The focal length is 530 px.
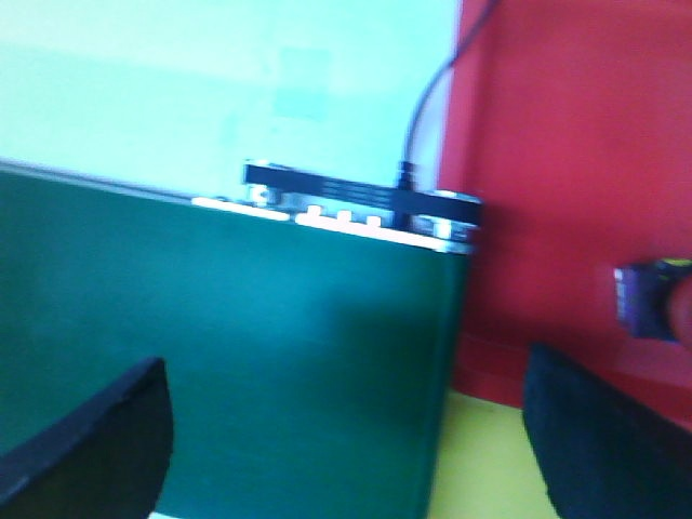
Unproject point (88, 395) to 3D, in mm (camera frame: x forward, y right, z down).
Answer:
(253, -120, 70)

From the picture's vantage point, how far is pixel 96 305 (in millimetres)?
251

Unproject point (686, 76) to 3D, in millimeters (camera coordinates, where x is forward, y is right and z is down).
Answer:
(283, 181, -90)

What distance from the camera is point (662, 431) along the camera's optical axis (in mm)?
79

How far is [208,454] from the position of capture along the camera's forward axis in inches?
9.76

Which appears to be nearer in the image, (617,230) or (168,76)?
(617,230)

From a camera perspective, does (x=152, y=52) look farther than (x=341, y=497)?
Yes

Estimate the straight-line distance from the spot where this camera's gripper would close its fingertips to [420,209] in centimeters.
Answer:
13.2

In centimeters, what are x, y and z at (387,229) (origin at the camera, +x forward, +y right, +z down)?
(23.7, 2.0, -0.8)

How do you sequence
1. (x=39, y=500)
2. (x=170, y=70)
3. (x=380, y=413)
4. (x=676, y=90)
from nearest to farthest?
(x=39, y=500), (x=380, y=413), (x=676, y=90), (x=170, y=70)

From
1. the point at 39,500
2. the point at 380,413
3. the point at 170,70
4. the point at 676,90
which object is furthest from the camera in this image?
the point at 170,70

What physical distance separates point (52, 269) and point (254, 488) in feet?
0.46

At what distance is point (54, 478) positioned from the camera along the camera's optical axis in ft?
0.24

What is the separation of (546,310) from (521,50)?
14.3cm

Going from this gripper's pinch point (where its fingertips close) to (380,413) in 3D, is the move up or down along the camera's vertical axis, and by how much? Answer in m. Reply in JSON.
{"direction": "down", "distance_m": 0.042}

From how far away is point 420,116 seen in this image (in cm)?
30.1

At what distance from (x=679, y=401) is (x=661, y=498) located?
24.8 cm

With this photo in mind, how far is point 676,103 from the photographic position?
0.28 metres

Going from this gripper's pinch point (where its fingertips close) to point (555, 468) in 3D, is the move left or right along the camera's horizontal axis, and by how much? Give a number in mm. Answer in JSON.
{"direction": "right", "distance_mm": 38}

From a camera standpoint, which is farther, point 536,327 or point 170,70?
point 170,70

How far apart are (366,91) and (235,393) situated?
0.18 m

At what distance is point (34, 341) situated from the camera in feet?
0.84

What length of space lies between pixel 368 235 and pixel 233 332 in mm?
76

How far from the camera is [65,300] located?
253 millimetres

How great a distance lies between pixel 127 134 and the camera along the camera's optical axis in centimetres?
32.2

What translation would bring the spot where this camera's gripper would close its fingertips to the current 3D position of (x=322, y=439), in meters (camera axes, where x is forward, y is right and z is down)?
(0.125, -0.012, 0.055)

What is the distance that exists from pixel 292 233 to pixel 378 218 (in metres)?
0.04
